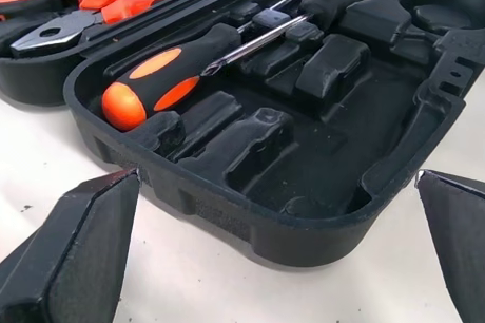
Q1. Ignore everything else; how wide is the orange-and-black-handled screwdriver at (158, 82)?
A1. 2.2 centimetres

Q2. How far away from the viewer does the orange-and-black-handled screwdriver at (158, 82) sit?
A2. 18.3 centimetres

